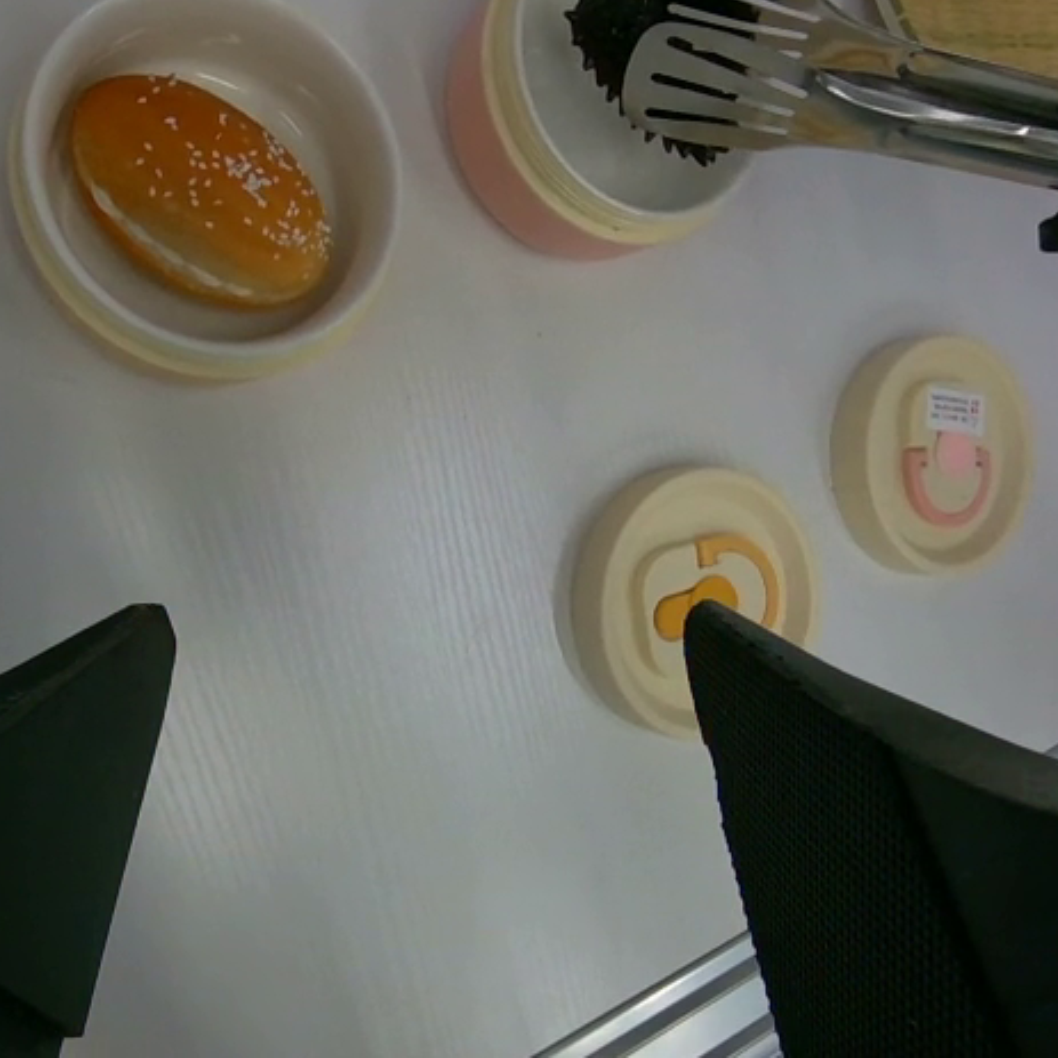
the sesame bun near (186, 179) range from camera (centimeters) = 24.6
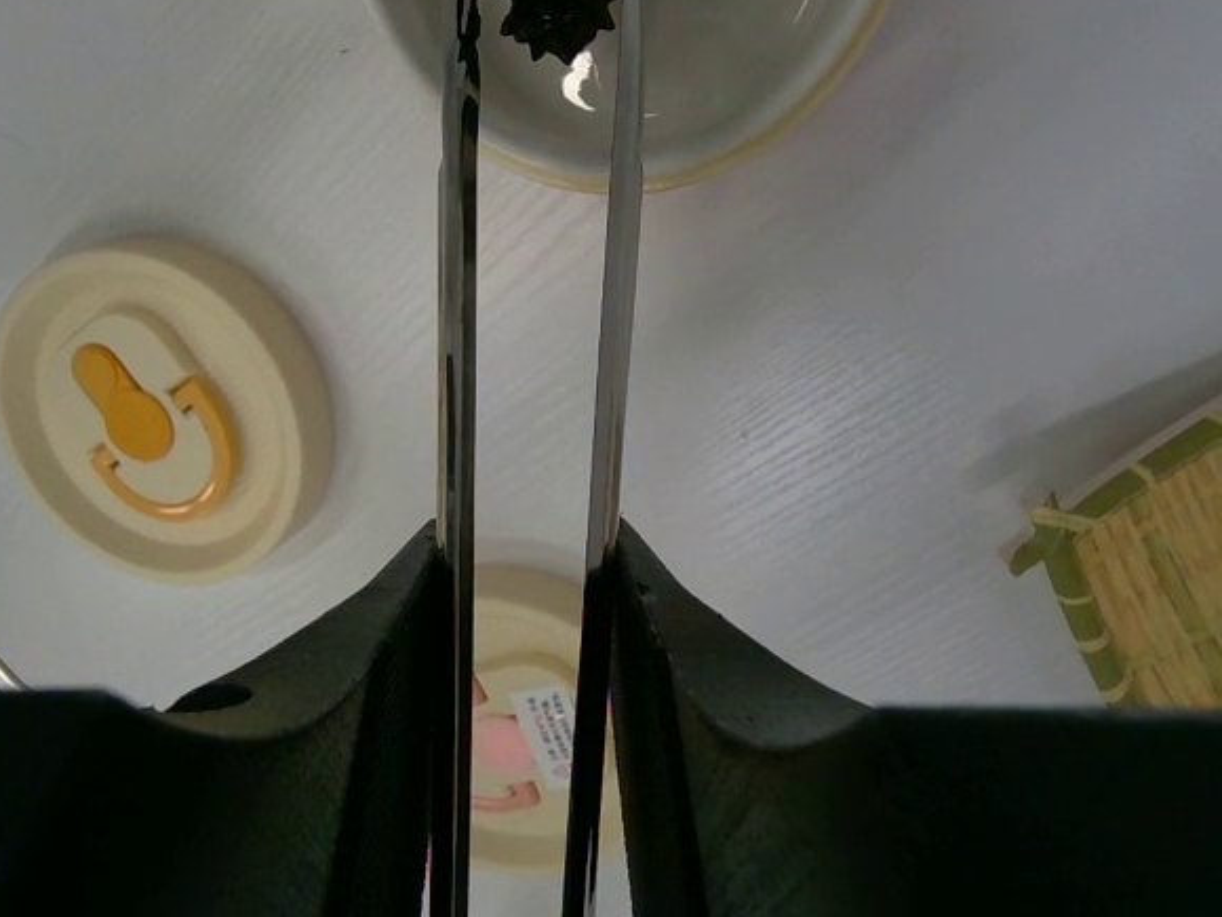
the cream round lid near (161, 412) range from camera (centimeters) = 26.1
